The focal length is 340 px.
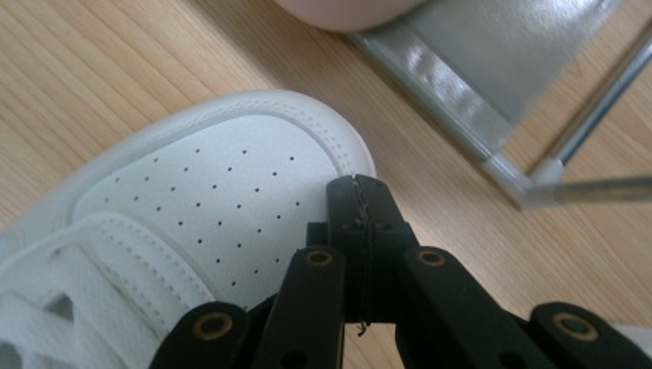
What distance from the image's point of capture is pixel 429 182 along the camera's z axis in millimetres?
171

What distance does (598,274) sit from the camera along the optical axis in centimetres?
17.7

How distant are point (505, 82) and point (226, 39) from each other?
0.482ft

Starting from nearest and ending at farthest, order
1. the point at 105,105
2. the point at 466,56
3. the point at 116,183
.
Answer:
the point at 116,183
the point at 105,105
the point at 466,56

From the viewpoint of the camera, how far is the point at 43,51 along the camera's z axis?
0.511 feet

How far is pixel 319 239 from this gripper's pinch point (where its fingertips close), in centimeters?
2.4

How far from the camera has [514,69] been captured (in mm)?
179

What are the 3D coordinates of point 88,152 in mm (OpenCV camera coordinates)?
(-110, -14, 154)

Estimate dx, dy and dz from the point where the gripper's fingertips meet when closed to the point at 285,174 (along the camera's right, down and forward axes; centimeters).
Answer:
(-2.6, -1.0, 3.1)

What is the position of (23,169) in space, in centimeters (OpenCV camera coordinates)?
(-13.7, -0.6, 15.1)

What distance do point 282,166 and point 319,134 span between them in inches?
0.87

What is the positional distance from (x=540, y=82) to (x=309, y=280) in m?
0.181

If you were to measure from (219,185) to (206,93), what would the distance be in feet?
0.171

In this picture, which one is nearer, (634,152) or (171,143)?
(171,143)

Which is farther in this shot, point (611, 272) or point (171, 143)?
point (611, 272)

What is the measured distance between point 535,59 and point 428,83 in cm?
6.5

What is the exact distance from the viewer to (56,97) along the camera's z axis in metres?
0.155

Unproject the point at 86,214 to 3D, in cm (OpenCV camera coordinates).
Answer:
(-9.2, 1.2, 12.8)

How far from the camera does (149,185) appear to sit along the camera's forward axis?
137 mm

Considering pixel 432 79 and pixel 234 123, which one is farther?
pixel 432 79

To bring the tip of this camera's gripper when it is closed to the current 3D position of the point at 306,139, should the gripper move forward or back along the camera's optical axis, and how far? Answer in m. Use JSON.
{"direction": "forward", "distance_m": 0.036}

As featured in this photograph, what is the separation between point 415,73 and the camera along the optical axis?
17.1cm

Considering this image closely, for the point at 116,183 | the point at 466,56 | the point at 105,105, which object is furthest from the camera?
the point at 466,56

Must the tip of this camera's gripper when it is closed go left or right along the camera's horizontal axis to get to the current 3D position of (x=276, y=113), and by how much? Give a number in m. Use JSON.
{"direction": "left", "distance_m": 0.031}

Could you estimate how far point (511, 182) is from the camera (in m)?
0.167

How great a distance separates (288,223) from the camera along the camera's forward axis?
141mm
